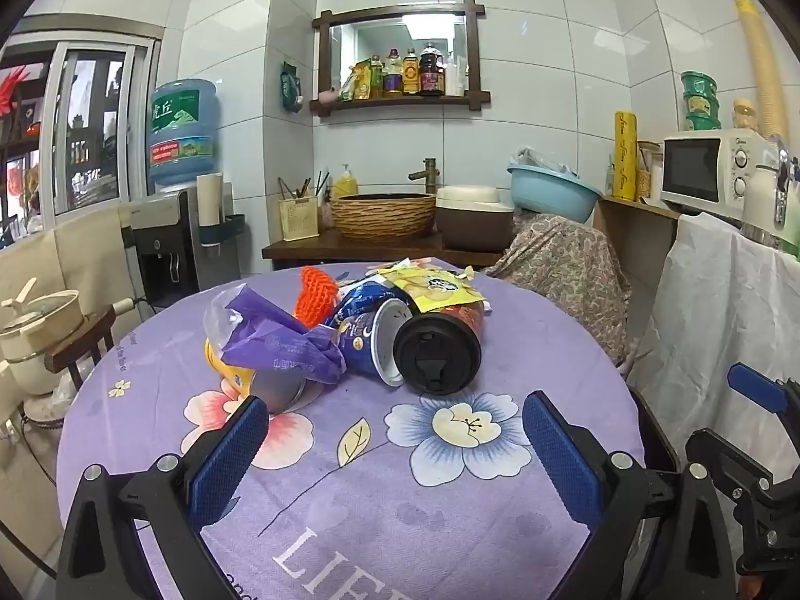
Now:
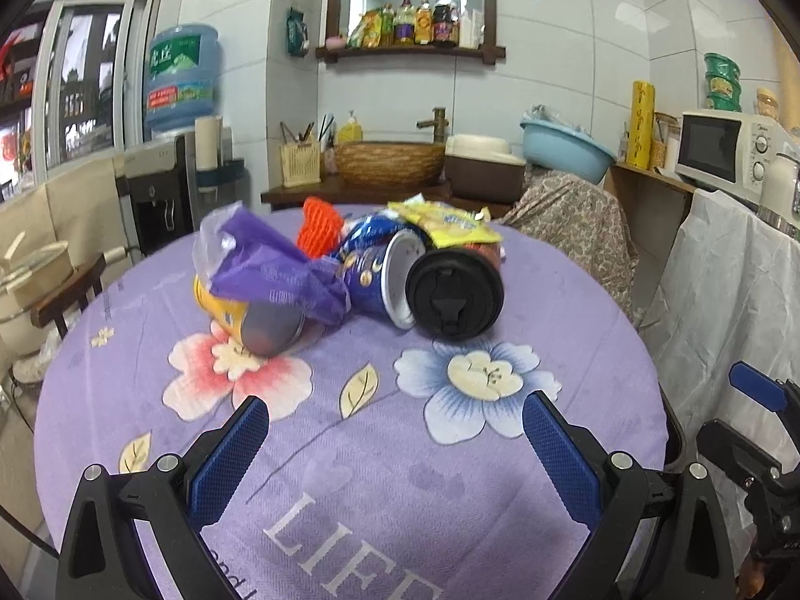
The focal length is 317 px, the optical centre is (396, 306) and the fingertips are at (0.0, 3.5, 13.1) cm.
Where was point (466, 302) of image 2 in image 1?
[447, 362]
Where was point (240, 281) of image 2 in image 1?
[248, 352]
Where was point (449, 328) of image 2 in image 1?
[433, 385]
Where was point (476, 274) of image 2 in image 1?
[454, 336]
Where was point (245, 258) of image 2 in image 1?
[251, 331]
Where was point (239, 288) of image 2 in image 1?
[247, 358]
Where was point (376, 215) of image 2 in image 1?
[367, 281]
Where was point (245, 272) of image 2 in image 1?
[251, 344]
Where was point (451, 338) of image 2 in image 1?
[436, 393]
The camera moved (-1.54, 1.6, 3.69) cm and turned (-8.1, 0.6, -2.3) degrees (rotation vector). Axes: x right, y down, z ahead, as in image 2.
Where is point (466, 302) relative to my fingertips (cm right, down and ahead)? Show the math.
In image 1: (447, 362)
Lens distortion: small
With the camera's turn undone = (447, 362) rotated by (8.1, -0.6, 2.3) degrees = (441, 318)
Parallax in x = 441 - 466 = -25 px
Pixels from centre = 441 - 396 = 45 px
Depth = (focal length × move right - pixels from centre × move ahead) / parallax = (317 × (-1.54) - 45 × 3.69) / (-25) = (-488.18 - 166.05) / (-25) = -654.23 / (-25) = 26.2 cm
Right of the camera = (x - centre x) × depth / focal length = (466 - 396) × 26.2 / 317 = 5.8 cm
Down from the camera = (y - centre y) × depth / focal length = (302 - 306) × 26.2 / 317 = -0.3 cm
From the fingertips = (right, down, depth) - fingertips = (5.8, -0.3, 26.2) - (0.0, 3.5, 13.1) = (5.8, -3.8, 13.1) cm
Between the fingers? no
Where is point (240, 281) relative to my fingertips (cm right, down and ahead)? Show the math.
In image 1: (248, 352)
Lens distortion: too large to triangulate
Depth by eye ≈ 20.5 cm
Right of the camera ≈ -11.1 cm
Down from the camera ≈ -1.8 cm
From the fingertips = (right, down, depth) - fingertips = (-11.1, -1.8, 20.5) - (0.0, 3.5, 13.1) = (-11.1, -5.3, 7.4) cm
Between the fingers? no
